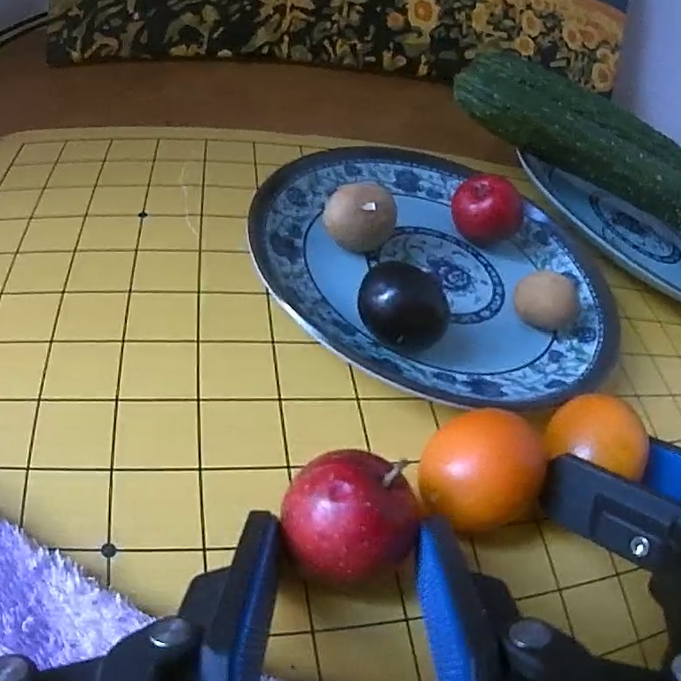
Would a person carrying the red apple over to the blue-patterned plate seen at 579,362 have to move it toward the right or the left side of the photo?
right
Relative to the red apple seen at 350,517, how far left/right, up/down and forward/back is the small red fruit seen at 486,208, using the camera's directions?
5.6 centimetres to the right, then 9.8 centimetres up, then 9.6 centimetres forward
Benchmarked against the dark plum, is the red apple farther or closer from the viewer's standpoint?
closer
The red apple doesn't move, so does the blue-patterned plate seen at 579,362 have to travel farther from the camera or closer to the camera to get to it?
closer
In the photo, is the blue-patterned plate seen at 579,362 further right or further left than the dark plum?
right
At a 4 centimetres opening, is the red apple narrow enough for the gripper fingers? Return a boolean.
true
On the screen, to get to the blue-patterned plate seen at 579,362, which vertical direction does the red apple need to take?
up
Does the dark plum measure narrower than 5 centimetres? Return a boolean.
true
